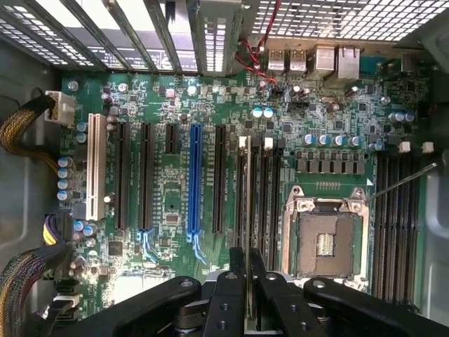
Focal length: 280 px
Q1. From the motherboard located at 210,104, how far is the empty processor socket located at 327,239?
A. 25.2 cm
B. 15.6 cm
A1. B

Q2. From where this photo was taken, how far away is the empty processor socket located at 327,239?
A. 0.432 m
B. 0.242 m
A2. B

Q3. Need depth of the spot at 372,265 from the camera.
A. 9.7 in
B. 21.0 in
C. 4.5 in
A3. A

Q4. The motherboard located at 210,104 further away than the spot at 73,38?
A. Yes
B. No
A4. A

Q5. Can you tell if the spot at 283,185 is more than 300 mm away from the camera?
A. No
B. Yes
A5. A

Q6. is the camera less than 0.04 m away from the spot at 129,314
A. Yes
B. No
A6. B

